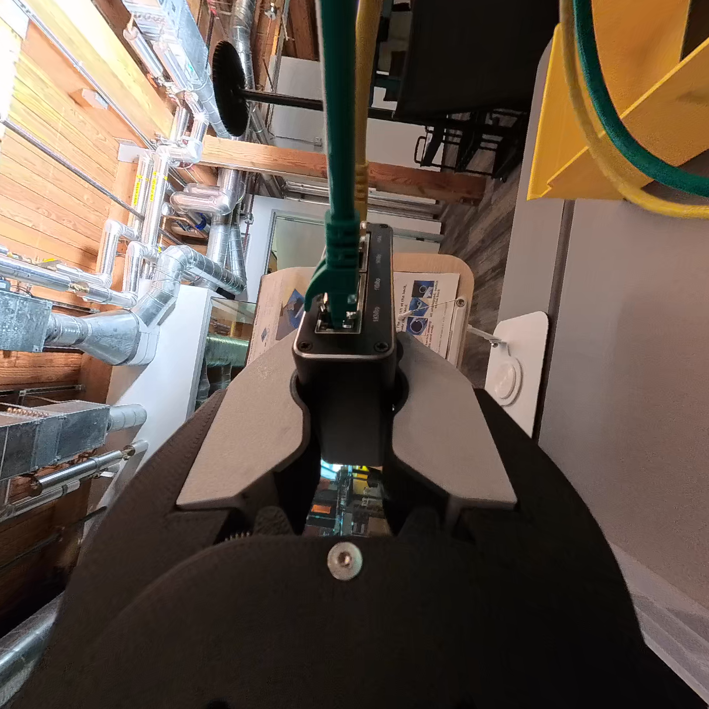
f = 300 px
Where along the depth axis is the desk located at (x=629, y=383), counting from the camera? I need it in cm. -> 29.7
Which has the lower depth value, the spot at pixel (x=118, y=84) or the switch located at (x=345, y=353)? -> switch located at (x=345, y=353)
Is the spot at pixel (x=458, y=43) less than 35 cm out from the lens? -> Nope.
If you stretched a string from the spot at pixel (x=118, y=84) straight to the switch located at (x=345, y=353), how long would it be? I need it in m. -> 3.259
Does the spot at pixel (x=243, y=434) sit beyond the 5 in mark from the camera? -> Nope.
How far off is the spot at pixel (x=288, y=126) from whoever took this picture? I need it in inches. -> 189.2
